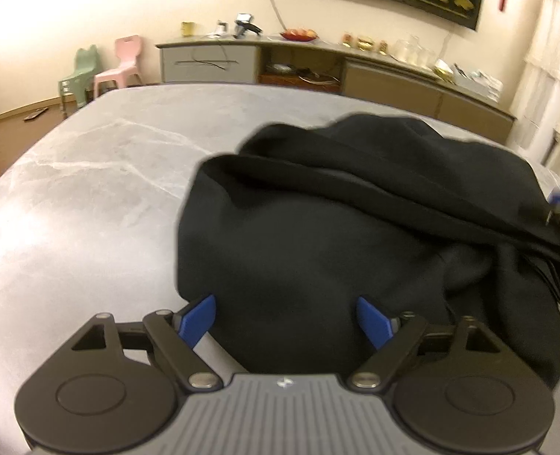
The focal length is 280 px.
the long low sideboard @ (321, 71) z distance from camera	1.49 m
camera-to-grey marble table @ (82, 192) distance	0.25 m
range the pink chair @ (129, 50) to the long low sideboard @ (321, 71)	1.41 m
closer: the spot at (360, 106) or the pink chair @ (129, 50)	the spot at (360, 106)
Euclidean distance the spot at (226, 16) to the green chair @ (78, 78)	1.19 m
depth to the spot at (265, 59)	1.40 m
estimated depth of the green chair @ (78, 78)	1.43 m
